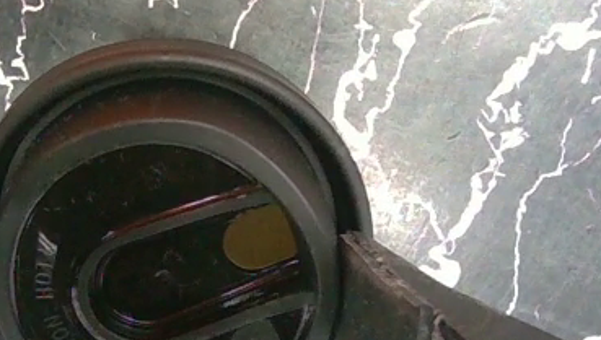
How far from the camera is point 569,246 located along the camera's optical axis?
282mm

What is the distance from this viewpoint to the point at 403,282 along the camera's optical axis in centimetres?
11.5

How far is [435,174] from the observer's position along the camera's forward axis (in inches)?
10.58

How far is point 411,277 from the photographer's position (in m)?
0.12

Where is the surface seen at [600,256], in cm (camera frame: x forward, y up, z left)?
(28.4, -3.2, -10.9)

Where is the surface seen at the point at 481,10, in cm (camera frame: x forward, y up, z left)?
(25.2, 5.4, -6.0)

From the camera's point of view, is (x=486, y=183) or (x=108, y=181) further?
(x=486, y=183)

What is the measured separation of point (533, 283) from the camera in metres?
0.29

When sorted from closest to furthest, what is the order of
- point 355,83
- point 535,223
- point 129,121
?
point 129,121
point 355,83
point 535,223

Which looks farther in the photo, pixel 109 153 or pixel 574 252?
pixel 574 252

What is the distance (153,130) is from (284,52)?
0.13 metres

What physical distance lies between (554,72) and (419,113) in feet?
0.15

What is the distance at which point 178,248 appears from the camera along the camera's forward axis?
0.449 feet

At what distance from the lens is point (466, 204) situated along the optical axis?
0.27 meters

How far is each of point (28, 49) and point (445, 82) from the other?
0.15m

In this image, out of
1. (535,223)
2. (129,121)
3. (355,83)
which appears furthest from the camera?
(535,223)

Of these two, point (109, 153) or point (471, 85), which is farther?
point (471, 85)

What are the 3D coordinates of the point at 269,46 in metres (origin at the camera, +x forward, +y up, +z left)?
(0.249, 0.043, 0.012)

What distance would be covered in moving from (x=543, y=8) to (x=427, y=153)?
6.2 cm

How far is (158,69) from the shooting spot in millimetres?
134

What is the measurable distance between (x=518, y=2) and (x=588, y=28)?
0.03 meters

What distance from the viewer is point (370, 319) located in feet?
0.40
